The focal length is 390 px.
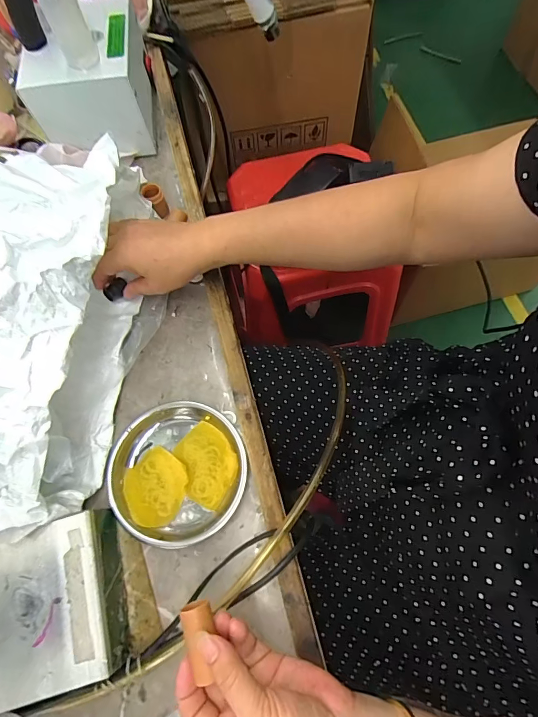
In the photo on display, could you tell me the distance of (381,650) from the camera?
0.381 m

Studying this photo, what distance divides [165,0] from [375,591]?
83.4 cm

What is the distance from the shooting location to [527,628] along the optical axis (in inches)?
9.93

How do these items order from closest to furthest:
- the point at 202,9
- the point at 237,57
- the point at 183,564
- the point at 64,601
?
the point at 64,601 → the point at 183,564 → the point at 202,9 → the point at 237,57

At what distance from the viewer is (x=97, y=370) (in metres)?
0.412

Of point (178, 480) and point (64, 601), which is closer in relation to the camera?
point (64, 601)

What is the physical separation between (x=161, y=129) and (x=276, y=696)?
0.626m

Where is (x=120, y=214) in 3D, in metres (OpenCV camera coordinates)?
(-0.168, -0.163, 0.444)

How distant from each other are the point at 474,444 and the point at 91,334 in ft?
1.263

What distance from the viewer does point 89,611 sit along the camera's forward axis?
299 millimetres

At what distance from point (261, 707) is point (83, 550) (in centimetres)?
18.1

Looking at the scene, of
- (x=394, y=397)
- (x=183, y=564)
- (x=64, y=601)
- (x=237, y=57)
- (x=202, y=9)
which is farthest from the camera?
(x=237, y=57)

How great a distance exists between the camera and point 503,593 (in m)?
0.252

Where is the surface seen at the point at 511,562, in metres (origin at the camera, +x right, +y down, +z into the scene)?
(0.161, 0.136, 0.252)

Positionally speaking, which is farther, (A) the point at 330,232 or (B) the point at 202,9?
(B) the point at 202,9

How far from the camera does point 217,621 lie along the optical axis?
0.263 meters

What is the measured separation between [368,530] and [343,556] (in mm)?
59

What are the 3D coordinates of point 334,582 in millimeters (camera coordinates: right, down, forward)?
(73, 248, 421)

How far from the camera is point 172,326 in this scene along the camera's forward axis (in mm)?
442

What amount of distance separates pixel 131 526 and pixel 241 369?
0.178 m

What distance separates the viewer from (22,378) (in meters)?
0.312

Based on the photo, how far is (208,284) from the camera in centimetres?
43.2

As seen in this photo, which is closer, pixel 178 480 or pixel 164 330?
pixel 178 480
